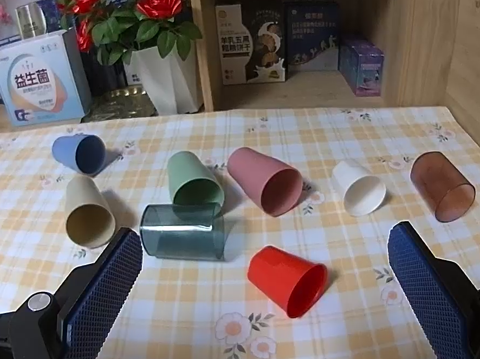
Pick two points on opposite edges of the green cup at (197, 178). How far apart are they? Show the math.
True span: about 6.9 cm
Endpoints: (168, 176), (217, 181)
Span in pixels = sqrt((217 - 168)^2 + (181 - 176)^2) = 49 px
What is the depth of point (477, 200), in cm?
44.9
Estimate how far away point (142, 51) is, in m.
0.63
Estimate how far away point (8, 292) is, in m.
0.33
